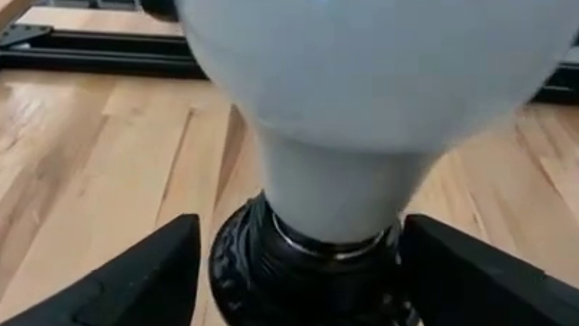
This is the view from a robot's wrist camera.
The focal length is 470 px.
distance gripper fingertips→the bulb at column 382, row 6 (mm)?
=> 70 mm
